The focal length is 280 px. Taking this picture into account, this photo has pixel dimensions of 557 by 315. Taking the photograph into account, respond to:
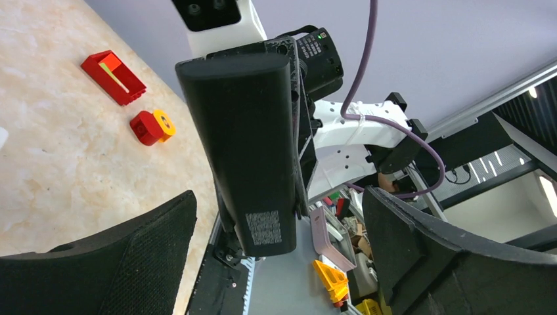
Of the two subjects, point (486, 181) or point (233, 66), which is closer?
point (233, 66)

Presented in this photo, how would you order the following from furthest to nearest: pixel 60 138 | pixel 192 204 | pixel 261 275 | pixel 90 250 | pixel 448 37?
pixel 448 37 > pixel 261 275 > pixel 60 138 > pixel 192 204 > pixel 90 250

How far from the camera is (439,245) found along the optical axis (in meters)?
0.08

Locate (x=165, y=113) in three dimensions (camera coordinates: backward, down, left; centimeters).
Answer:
(-60.6, -9.4, 25.3)

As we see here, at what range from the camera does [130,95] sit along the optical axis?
58.7 centimetres

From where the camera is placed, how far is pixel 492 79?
2.479 ft

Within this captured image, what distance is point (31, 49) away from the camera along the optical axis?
458 mm

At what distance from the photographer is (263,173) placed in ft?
0.45

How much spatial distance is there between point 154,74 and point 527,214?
5.09 meters

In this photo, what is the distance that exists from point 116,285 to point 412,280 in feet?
0.30

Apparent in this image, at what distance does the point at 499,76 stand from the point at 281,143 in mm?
879

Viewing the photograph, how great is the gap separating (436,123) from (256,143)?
860mm

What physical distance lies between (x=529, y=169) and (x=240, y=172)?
5505 millimetres

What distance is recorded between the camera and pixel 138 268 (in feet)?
0.30

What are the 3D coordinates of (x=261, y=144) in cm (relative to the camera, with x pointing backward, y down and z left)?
(-12.2, -0.6, 0.9)

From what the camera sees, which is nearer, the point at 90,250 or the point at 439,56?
the point at 90,250

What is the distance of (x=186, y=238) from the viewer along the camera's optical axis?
0.13m

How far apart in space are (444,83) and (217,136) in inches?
32.43

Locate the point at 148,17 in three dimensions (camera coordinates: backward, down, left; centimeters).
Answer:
(-69.1, -34.5, 33.2)

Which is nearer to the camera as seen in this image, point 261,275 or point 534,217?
point 261,275

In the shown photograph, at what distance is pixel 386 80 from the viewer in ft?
2.52

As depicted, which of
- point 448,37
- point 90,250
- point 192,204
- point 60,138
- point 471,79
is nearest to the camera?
point 90,250

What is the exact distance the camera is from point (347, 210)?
1237 mm
